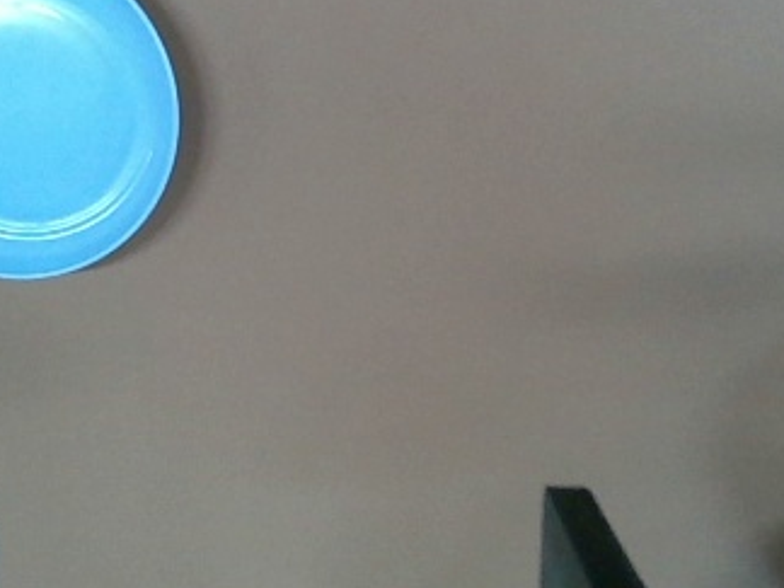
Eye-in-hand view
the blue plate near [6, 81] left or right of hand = left
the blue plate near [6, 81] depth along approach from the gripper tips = 39.4 centimeters
